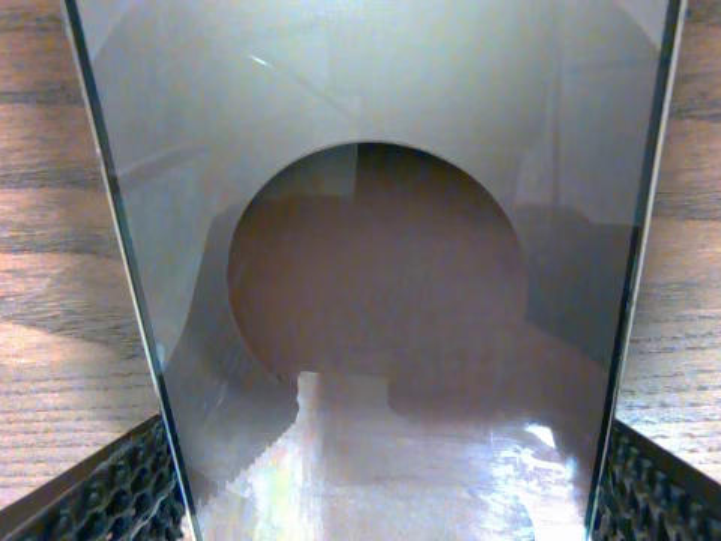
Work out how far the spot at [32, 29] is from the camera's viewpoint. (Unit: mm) 75 mm
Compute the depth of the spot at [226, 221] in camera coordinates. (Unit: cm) 7.3 cm
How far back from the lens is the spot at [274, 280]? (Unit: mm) 76 mm
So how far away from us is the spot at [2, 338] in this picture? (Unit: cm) 9.5 cm
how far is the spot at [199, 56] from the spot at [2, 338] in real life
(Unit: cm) 6.9 cm
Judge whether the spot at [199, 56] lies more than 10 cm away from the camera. no
